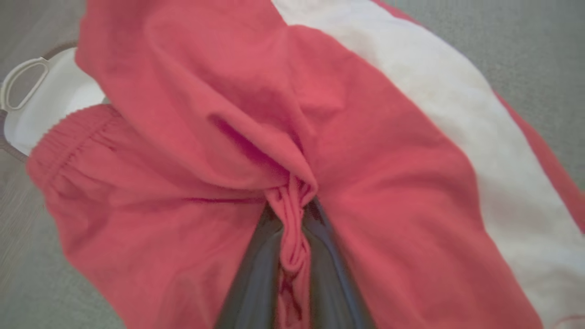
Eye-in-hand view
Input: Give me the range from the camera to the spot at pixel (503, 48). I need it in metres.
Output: 0.123 metres
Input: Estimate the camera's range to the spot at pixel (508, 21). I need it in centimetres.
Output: 13.1 centimetres
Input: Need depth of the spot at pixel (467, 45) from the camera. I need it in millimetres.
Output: 123 millimetres
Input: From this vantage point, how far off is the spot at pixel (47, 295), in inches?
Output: 3.7 inches
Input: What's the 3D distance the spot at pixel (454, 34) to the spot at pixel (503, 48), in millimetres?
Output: 30 millimetres
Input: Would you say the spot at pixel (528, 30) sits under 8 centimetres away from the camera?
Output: no
